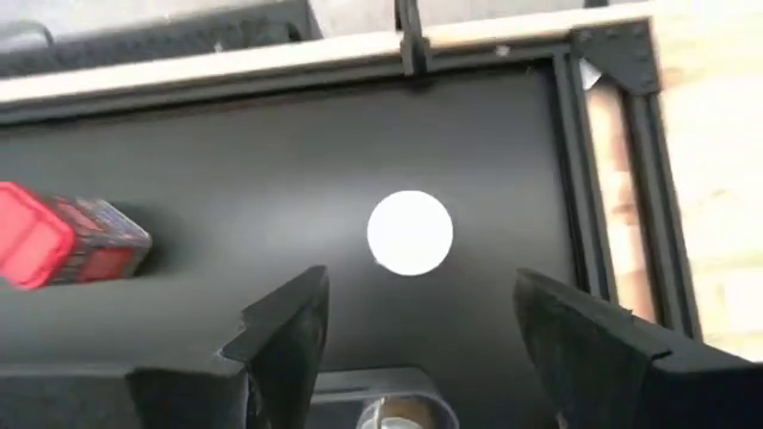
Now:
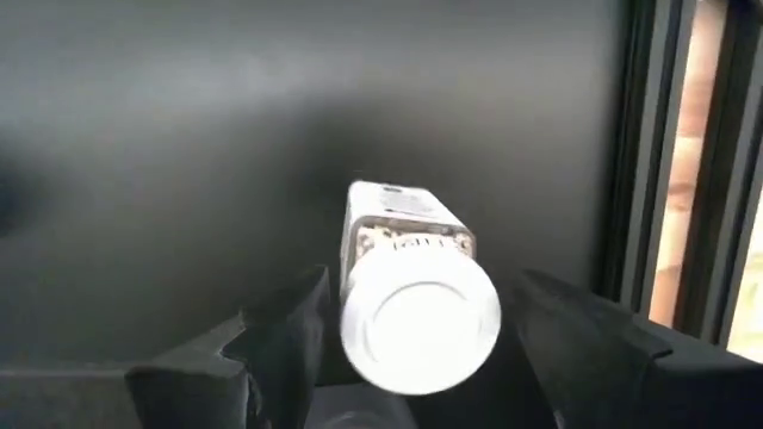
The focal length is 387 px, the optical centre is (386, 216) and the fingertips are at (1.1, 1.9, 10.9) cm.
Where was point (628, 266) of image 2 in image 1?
[591, 278]
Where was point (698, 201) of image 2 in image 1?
[641, 217]
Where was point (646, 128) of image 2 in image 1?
[576, 179]
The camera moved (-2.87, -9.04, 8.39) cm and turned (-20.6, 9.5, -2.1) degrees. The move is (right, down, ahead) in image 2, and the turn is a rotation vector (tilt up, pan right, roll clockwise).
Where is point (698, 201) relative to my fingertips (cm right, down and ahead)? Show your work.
Match in image 1: (641, 217)
Lens distortion: small
Corrected for the turn = (641, 217) rotated by (20.6, -9.5, 2.1) degrees = (571, 86)
Parallax in x = 571 - 698 = -127 px
Pixels from centre = 571 - 386 = 185 px
Depth = (focal length · move right - pixels from centre · move ahead) / parallax = (387 · (-2.87) - 185 · 8.39) / (-127) = (-1110.69 - 1552.15) / (-127) = -2662.84 / (-127) = 21.0 cm
Right of the camera ≈ 17.2 cm
Down from the camera ≈ -0.8 cm
From the fingertips = (right, down, depth) - fingertips = (17.2, -0.8, 21.0) - (1.1, 1.9, 10.9) = (16.1, -2.7, 10.1) cm
Between the fingers? no
